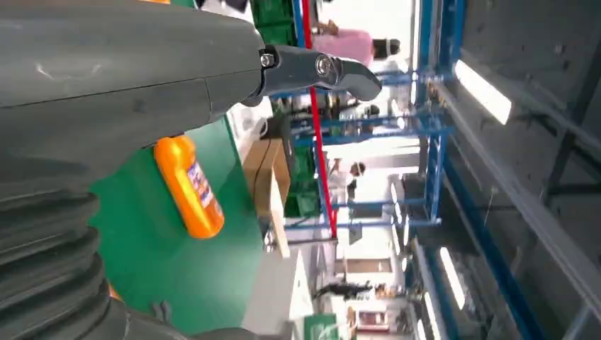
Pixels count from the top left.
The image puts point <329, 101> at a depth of 3.91m.
